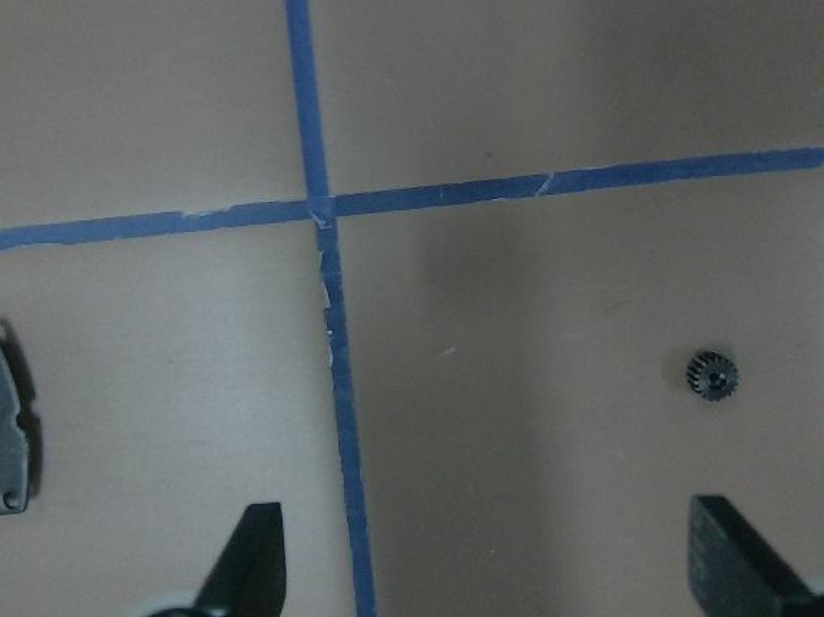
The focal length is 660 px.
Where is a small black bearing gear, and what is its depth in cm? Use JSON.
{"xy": [710, 372], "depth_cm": 31.6}
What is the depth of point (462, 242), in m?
0.31
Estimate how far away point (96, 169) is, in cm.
29.9
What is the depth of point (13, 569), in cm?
32.4
